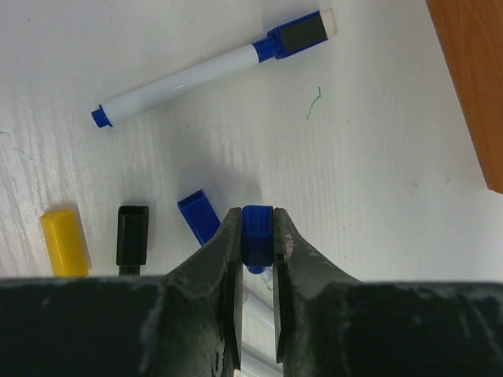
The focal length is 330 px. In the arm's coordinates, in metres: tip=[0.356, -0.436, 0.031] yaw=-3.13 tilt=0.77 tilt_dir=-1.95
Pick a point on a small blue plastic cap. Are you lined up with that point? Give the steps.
Small blue plastic cap: pixel (259, 225)
Spot straight below the gripper: (248, 206)
Error right in the image: about -0.009 m (as if seen from straight overhead; perspective puts the point's pixel right of the landing spot)
Error up in the image: about 0.006 m (as if seen from straight overhead; perspective puts the point's pixel below the landing spot)
Image right, in the arm's axes = (cos(yaw), sin(yaw)) = (cos(-3.13), sin(-3.13)) = (-1.000, -0.012)
Image up, in the arm's axes = (-sin(yaw), cos(yaw)) = (0.012, -1.000)
Move = error right * image right + error up * image up = -0.009 * (-1.000, -0.012) + 0.006 * (0.012, -1.000) = (0.009, -0.006) m
Target = tip + move = (0.356, -0.436) + (0.009, -0.006) = (0.365, -0.442) m
Length of the move = sqrt(0.009^2 + (-0.006)^2) = 0.011 m
Lined up (within 0.02 m)? 0.011 < 0.02, so yes
